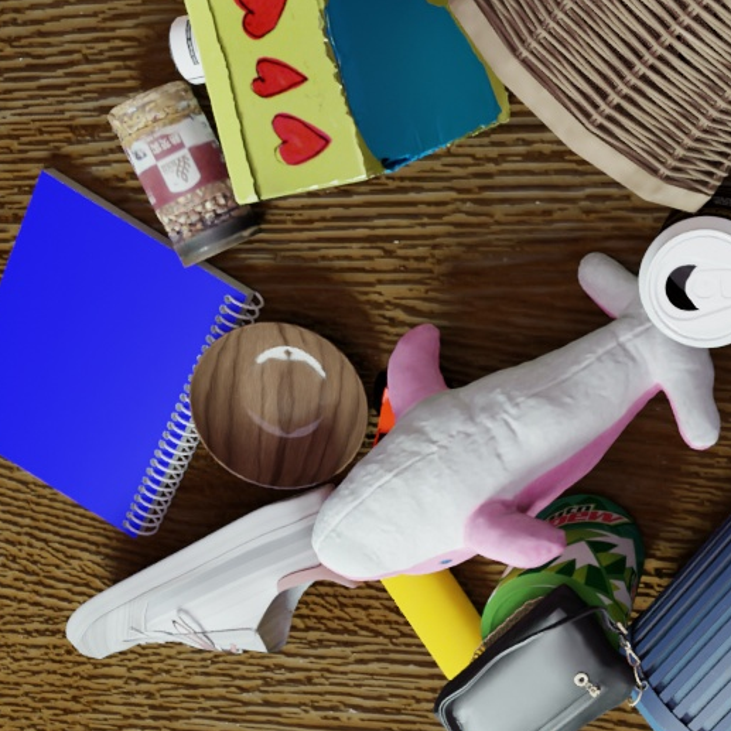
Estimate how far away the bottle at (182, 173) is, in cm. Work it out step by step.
Edges: (143, 91), (225, 250)
True size: about 11.3 cm
Apparent size = sqrt((225 - 143)^2 + (250 - 91)^2) = 179 px
Focal length: about 1300 px
Distance = focal length * true size / apparent size = 1300 * 11.3 / 179 = 82.1 cm
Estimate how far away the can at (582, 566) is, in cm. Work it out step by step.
Edges: (489, 595), (636, 594)
True size: about 9.2 cm
Apparent size = sqrt((636 - 489)^2 + (595 - 594)^2) = 147 px
Distance = focal length * true size / apparent size = 1300 * 9.2 / 147 = 81.4 cm
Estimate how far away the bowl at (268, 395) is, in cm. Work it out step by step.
Edges: (191, 405), (368, 405)
True size: about 11.9 cm
Apparent size = 368 - 191 = 177 px
Distance = focal length * true size / apparent size = 1300 * 11.9 / 177 = 87.4 cm
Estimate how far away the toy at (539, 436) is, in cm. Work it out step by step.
Edges: (318, 562), (652, 323)
True size: about 25.4 cm
Apparent size = sqrt((652 - 318)^2 + (562 - 323)^2) = 411 px
Distance = focal length * true size / apparent size = 1300 * 25.4 / 411 = 80.3 cm
